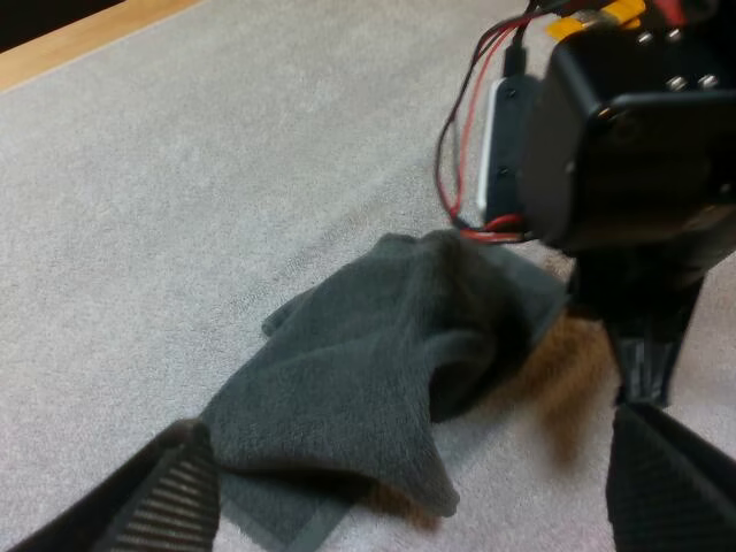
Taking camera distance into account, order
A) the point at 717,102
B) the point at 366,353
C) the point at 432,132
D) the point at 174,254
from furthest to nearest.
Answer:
the point at 432,132 → the point at 174,254 → the point at 366,353 → the point at 717,102

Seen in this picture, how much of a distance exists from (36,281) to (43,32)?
0.290 metres

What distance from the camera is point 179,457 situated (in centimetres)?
9.0

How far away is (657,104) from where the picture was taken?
20.5 cm

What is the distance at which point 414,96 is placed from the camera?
60.6 centimetres

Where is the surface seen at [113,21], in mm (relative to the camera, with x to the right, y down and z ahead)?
(-247, -245, 647)

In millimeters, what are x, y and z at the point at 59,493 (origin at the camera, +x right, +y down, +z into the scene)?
(-177, 112, 386)

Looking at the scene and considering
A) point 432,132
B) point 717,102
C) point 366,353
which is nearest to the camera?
point 717,102

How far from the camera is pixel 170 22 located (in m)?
0.650

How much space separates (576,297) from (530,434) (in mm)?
113

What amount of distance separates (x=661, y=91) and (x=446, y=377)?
23.0cm

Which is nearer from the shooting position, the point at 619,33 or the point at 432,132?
the point at 619,33

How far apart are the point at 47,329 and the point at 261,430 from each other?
0.173 meters

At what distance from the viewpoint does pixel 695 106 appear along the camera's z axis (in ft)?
0.672

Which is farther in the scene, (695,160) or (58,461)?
(58,461)

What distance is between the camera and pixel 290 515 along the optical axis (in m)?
0.384

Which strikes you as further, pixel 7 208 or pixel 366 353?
pixel 7 208

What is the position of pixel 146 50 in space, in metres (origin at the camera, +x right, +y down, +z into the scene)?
(-0.208, -0.211, 0.623)

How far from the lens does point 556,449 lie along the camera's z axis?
0.416 meters

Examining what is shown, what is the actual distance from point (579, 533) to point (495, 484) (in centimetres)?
5.1

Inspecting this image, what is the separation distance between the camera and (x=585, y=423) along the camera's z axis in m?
0.427

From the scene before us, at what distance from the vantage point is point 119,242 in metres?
0.495

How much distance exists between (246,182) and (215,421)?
0.212m
